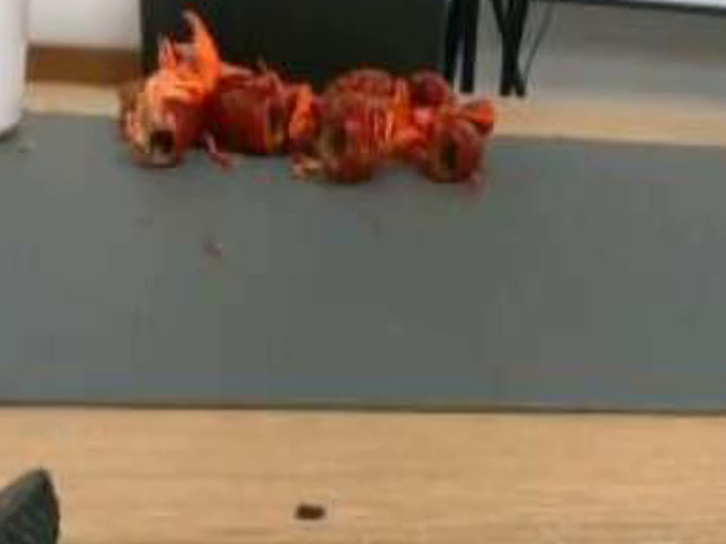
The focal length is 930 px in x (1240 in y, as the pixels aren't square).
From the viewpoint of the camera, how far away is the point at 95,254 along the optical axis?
32.5 centimetres

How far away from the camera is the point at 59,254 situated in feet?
1.058

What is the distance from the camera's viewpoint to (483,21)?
265.7 cm

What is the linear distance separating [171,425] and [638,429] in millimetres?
114

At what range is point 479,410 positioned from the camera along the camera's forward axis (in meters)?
0.232

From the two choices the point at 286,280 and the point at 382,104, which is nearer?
the point at 286,280

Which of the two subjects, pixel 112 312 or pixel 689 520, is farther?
pixel 112 312

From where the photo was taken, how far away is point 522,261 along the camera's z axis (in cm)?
35.0

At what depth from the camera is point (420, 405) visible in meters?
0.230

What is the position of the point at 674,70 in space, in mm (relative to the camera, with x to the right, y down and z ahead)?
(980, -468, 2968)

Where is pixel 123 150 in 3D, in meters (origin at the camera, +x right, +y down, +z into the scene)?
(-0.126, -0.047, 0.492)

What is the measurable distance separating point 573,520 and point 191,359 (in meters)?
0.109

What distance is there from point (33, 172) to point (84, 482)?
27.1 centimetres

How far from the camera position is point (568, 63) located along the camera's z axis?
290.0 cm

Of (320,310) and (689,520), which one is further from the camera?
(320,310)

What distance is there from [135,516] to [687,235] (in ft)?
0.999

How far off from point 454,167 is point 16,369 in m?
0.280

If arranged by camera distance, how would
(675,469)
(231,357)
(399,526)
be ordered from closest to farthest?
(399,526) < (675,469) < (231,357)

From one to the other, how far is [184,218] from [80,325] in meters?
0.114

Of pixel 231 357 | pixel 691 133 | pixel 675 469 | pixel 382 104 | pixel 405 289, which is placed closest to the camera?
pixel 675 469

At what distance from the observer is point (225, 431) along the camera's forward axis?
214mm

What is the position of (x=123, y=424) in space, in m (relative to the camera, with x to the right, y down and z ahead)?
(-0.056, 0.027, 0.215)

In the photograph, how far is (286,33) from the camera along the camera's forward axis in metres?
0.693
